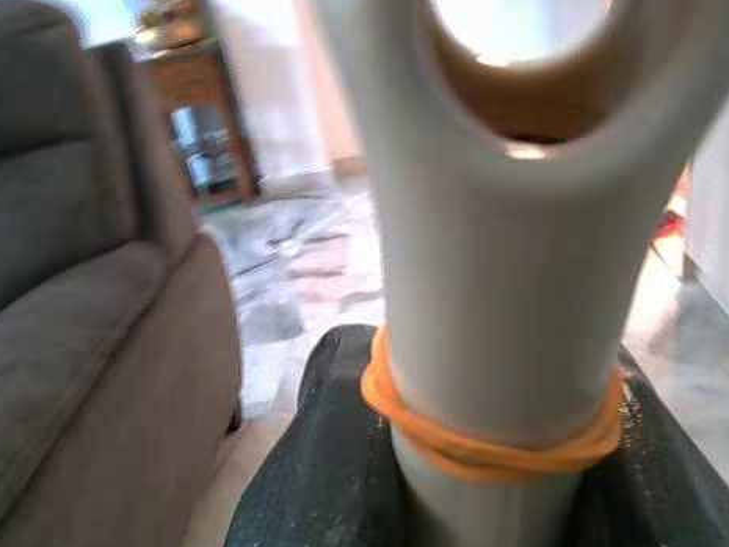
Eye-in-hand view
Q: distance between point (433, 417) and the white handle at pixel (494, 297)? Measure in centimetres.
Around 1.3 cm, point to point.
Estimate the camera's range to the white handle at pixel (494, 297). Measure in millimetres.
It's 61 mm away.
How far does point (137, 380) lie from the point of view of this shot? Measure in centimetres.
90.4 cm or so.
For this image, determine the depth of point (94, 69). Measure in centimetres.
101.5 cm or so.
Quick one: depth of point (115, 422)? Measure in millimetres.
It's about 864 mm away.
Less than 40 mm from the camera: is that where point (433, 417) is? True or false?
False.
